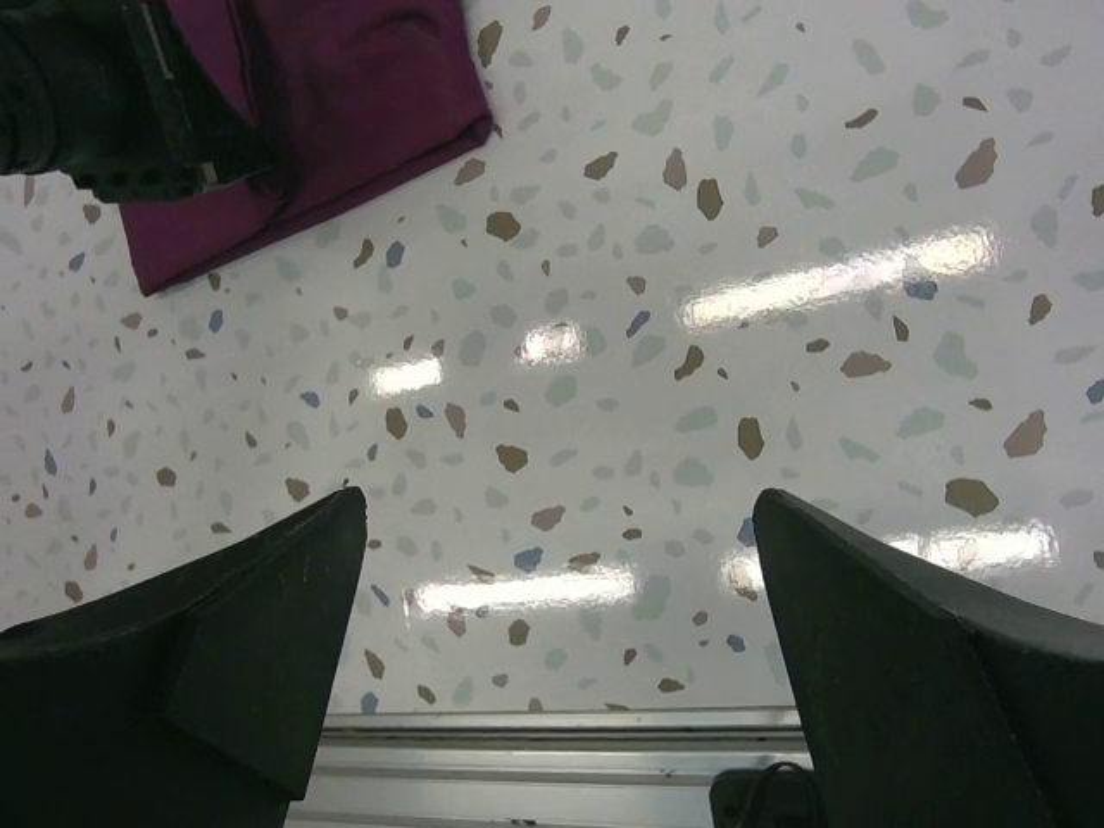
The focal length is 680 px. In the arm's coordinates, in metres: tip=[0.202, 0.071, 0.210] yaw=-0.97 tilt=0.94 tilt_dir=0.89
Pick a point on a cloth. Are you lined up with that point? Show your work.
Cloth: at (363, 90)
Spot straight below the gripper: (714, 462)
Error right in the picture ≈ -0.188 m
Error up in the picture ≈ 0.207 m
Picture right, in the arm's axes = (cos(yaw), sin(yaw)) = (cos(-0.97), sin(-0.97)) = (0.565, -0.825)
Picture up, in the arm's axes = (-sin(yaw), cos(yaw)) = (0.825, 0.565)
Move = error right × picture right + error up × picture up = -0.188 × (0.565, -0.825) + 0.207 × (0.825, 0.565) = (0.065, 0.272) m
New position = tip + move = (0.202, 0.071) + (0.065, 0.272) = (0.267, 0.343) m
Distance to move = √(0.065² + 0.272²) = 0.280 m
Lined up (within 0.02 m)? 0.280 ≥ 0.02, so no
